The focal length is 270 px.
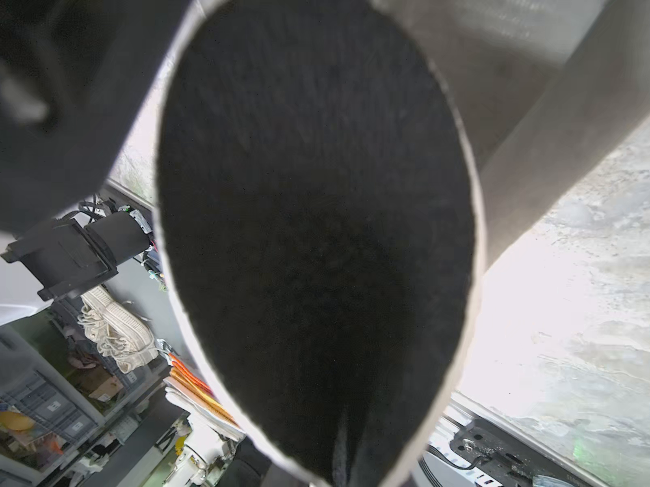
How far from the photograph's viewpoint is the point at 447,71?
0.515 feet

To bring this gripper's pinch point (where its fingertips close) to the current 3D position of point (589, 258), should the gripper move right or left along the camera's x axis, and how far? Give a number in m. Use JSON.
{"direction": "right", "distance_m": 0.157}

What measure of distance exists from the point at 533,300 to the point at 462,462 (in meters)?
0.242

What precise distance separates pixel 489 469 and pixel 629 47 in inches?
6.77

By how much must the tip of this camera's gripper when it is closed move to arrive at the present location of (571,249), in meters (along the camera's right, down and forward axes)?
(0.148, -0.052, 0.069)

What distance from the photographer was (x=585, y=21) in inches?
4.80

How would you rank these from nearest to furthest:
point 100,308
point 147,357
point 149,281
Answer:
point 149,281 < point 100,308 < point 147,357

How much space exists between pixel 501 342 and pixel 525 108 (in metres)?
0.165

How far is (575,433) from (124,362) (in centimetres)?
99.7

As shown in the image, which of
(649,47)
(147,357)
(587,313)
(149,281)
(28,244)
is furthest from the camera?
(147,357)

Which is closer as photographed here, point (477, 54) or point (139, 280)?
point (477, 54)

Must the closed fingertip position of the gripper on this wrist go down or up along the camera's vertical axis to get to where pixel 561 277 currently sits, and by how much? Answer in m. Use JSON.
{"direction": "up", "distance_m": 0.034}

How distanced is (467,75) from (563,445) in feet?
0.991

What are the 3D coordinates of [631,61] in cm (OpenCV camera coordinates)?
(13.7, -7.6, 11.9)

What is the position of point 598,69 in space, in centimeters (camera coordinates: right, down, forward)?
(12.8, -7.6, 12.6)

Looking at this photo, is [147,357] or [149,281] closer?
[149,281]

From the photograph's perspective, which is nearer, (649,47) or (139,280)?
(649,47)

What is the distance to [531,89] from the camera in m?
0.141

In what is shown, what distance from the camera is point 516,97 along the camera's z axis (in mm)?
146

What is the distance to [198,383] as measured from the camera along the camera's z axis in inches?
25.24

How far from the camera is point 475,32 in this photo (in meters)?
0.144

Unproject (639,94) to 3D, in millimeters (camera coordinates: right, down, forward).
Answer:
(144, -64, 122)

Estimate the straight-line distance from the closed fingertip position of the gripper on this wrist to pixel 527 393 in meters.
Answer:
0.228

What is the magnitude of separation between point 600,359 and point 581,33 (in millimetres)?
192

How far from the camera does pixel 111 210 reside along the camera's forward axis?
1.506 ft

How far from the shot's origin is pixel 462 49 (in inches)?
5.88

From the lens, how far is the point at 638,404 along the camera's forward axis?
18.0cm
